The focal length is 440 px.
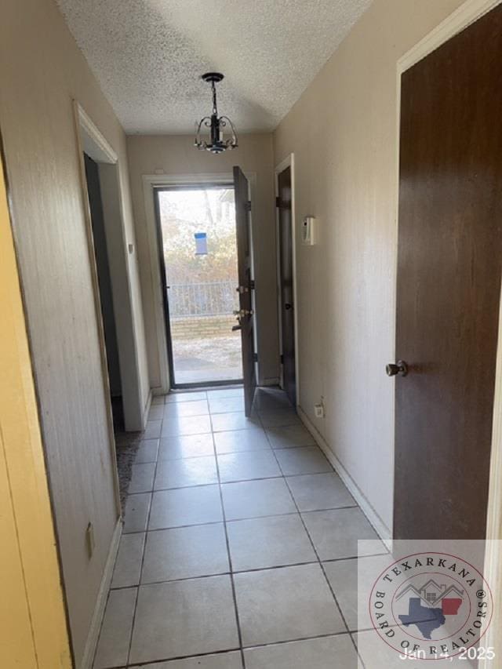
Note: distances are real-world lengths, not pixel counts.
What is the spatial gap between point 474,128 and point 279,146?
2.82 m

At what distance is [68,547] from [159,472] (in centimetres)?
146

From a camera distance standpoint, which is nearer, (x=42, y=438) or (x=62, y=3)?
(x=42, y=438)

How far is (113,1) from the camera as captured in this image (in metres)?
1.78

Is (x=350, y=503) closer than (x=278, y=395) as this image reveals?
Yes

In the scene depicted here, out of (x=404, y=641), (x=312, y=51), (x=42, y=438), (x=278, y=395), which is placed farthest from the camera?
(x=278, y=395)

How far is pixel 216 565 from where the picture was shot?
2037 mm

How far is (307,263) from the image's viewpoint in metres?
3.14

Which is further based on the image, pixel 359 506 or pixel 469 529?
pixel 359 506

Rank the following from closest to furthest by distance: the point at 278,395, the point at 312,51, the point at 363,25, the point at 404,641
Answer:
the point at 404,641 → the point at 363,25 → the point at 312,51 → the point at 278,395

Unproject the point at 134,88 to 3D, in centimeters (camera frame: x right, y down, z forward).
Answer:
(-72, -152, 272)

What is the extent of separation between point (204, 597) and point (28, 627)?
714 millimetres

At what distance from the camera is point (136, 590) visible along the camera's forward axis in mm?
1911

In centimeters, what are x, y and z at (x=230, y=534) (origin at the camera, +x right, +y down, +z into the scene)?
(-11, 101, 224)

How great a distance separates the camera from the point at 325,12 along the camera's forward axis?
1.95 metres

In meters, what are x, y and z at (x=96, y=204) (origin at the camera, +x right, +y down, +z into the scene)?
(-1.45, -1.22, 4.14)

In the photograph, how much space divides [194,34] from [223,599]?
252cm

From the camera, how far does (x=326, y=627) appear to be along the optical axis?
66.2 inches

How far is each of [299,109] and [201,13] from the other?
135 centimetres

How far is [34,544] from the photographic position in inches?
52.3

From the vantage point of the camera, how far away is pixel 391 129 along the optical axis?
69.6 inches

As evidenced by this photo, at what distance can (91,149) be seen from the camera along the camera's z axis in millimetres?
2645

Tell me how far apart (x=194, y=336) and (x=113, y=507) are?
102 inches
